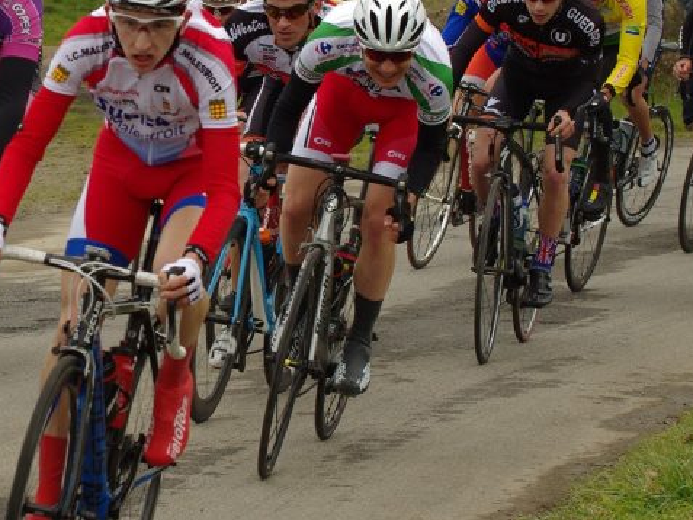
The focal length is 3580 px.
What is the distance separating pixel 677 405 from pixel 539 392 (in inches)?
34.2

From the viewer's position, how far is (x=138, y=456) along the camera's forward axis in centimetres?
1192

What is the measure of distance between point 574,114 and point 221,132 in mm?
8358

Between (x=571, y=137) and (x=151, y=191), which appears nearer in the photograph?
(x=151, y=191)

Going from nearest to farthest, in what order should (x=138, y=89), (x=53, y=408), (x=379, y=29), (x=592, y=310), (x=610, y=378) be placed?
(x=53, y=408), (x=138, y=89), (x=379, y=29), (x=610, y=378), (x=592, y=310)

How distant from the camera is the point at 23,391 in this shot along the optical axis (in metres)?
17.5

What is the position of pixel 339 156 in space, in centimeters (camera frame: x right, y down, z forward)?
(-3, -47, 1609)

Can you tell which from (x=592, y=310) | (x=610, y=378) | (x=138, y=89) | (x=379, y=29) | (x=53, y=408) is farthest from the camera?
(x=592, y=310)

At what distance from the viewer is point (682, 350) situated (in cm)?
1977

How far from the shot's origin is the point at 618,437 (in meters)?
16.0

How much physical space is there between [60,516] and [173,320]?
118 cm

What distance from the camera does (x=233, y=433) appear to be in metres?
16.0

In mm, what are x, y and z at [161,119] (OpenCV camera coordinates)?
(-653, -496, 12674)

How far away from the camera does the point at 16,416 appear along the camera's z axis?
16.6 metres

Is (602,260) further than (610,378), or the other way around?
(602,260)

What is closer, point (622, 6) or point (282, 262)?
point (282, 262)

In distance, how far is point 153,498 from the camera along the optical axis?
12.3 metres

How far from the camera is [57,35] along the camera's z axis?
47.9m

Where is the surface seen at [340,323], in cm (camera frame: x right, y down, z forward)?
(-3, 28, 1584)

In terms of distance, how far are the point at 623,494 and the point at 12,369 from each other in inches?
215

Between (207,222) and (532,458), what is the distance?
156 inches

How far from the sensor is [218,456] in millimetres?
15213

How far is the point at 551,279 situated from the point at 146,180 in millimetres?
9770
